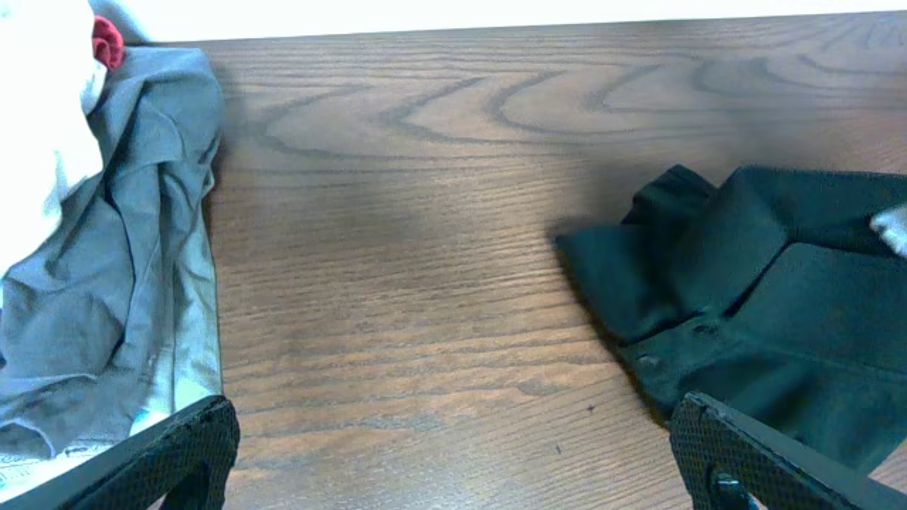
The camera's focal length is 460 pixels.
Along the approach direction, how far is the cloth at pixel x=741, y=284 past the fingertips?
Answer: 19.6 cm.
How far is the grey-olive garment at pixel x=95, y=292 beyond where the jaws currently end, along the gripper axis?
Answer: 12.4 cm.
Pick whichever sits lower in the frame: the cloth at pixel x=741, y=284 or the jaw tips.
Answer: The jaw tips.
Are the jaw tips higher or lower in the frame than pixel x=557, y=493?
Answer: Higher.
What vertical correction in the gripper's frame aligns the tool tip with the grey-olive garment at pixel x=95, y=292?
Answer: Down: 4.4 cm.
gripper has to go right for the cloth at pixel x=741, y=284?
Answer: Yes.
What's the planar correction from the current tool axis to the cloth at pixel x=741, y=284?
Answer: Right: 19.1 cm, down: 7.9 cm.
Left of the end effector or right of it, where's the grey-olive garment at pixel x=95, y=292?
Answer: Left.
